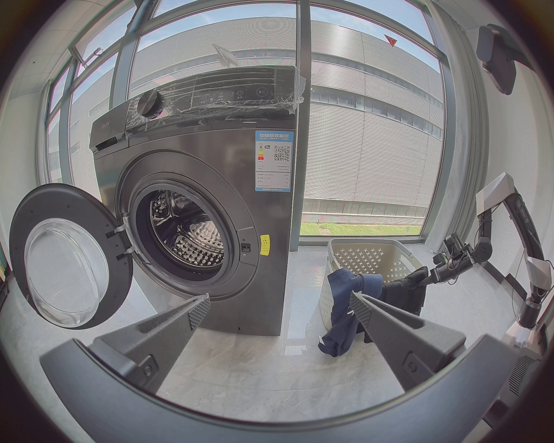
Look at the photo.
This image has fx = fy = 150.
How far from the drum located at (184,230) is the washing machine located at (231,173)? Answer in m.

0.547 metres

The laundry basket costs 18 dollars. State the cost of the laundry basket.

18 dollars

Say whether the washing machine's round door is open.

Yes, the washing machine's door is open.

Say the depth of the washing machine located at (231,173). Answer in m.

0.265 metres

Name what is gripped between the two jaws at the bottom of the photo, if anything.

Nothing between the jaws

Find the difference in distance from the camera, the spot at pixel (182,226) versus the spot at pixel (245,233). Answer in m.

0.330 metres

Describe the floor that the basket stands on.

A pale, shiny tiled floor

